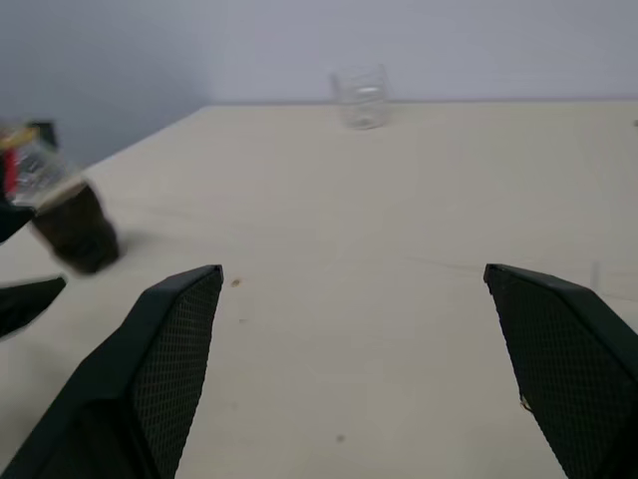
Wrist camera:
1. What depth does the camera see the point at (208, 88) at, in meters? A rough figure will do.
0.81 meters.
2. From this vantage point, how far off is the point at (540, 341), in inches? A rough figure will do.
3 inches.
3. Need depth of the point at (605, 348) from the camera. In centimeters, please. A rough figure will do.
6 centimeters.
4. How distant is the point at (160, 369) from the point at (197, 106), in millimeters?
866 millimeters.
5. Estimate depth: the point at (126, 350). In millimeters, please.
61 millimeters.
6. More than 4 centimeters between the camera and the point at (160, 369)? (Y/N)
Y.
